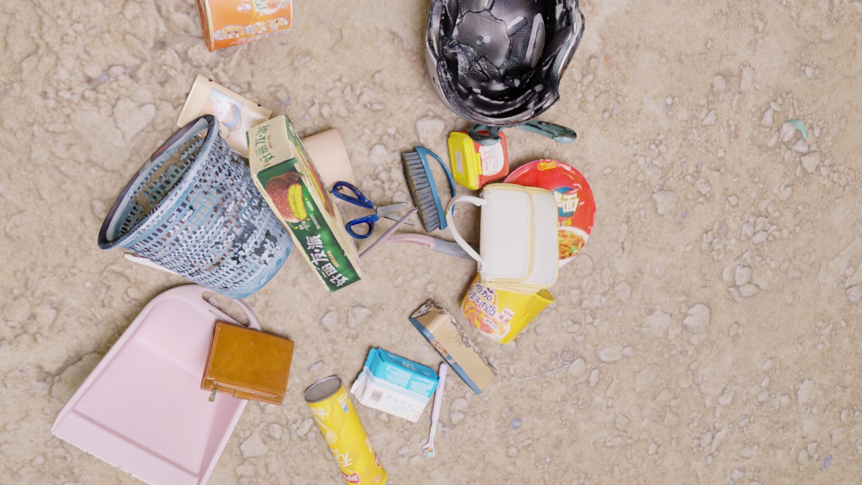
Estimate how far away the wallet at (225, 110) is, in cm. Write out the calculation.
Endpoints: (193, 82), (270, 117)
Actual size ≈ 12.5 cm
Size in pixels = sqrt((270 - 193)^2 + (117 - 82)^2) = 85 px
Focal length ≈ 620 px
Depth = focal length * actual size / size in pixels = 620 * 12.5 / 85 = 91.2 cm
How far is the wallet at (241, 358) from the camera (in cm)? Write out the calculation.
Endpoints: (208, 353), (289, 373)
Actual size ≈ 12.8 cm
Size in pixels = sqrt((289 - 208)^2 + (373 - 353)^2) = 83 px
Depth = focal length * actual size / size in pixels = 620 * 12.8 / 83 = 95.6 cm
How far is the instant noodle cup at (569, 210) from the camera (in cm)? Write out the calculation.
Endpoints: (520, 166), (577, 254)
Actual size ≈ 18.0 cm
Size in pixels = sqrt((577 - 520)^2 + (254 - 166)^2) = 105 px
Depth = focal length * actual size / size in pixels = 620 * 18.0 / 105 = 106.3 cm
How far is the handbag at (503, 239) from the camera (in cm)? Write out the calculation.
Endpoints: (447, 228), (558, 228)
Actual size ≈ 16.9 cm
Size in pixels = 558 - 447 = 111 px
Depth = focal length * actual size / size in pixels = 620 * 16.9 / 111 = 94.4 cm
